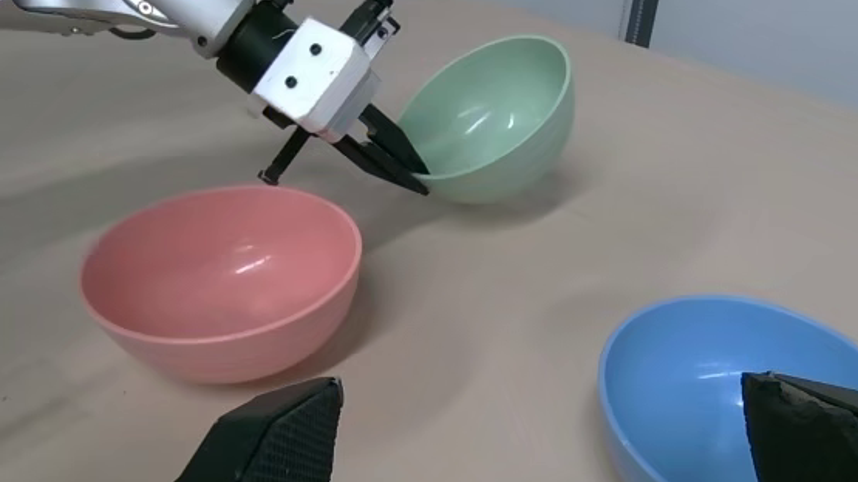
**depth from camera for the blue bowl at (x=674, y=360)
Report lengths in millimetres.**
The blue bowl at (x=674, y=360) sits about 291 millimetres away.

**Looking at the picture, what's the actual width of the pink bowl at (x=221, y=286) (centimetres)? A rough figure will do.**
Probably around 12 centimetres.

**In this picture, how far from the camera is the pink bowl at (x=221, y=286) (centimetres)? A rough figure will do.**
Roughly 34 centimetres from the viewpoint.

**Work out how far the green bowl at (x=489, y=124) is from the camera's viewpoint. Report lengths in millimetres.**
Roughly 439 millimetres.

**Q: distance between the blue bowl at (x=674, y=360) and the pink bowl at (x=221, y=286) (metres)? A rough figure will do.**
They're about 0.25 metres apart.

